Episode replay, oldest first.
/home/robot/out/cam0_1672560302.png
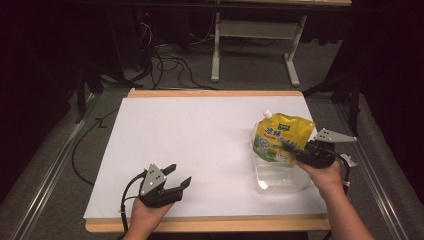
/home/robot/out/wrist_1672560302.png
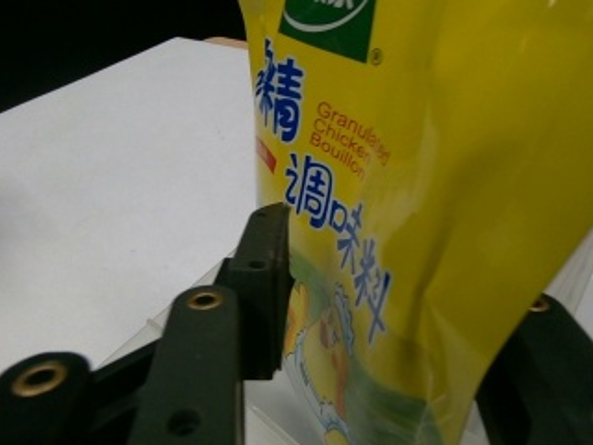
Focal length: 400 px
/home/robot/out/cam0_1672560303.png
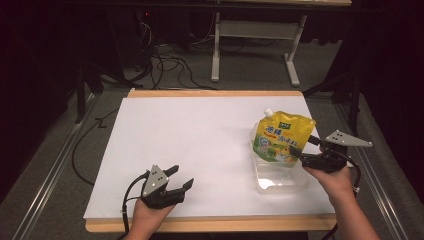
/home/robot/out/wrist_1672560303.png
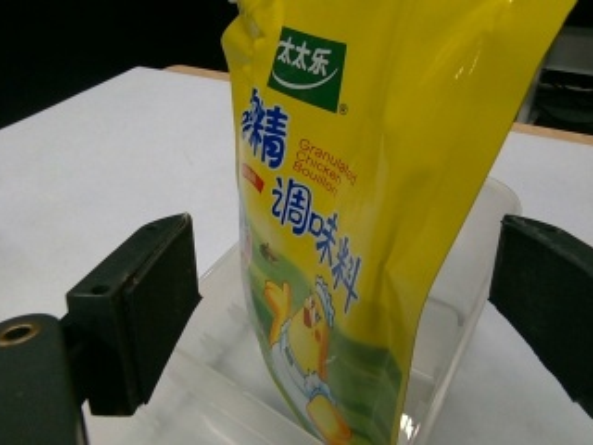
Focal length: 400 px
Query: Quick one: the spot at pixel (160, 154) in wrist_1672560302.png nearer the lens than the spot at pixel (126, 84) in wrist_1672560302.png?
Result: Yep.
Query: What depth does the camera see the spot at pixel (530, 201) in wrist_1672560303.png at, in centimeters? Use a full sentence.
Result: The spot at pixel (530, 201) in wrist_1672560303.png appears at a camera distance of 30.9 centimeters.
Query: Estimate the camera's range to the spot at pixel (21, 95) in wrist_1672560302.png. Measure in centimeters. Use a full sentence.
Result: The distance between the lens and the spot at pixel (21, 95) in wrist_1672560302.png is 80.8 centimeters.
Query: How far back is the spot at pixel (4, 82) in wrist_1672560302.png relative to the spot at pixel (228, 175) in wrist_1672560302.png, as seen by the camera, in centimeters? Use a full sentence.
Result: The extra depth of the spot at pixel (4, 82) in wrist_1672560302.png over the spot at pixel (228, 175) in wrist_1672560302.png is 43.1 centimeters.
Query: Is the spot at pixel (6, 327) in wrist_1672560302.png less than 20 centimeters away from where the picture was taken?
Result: Nope.
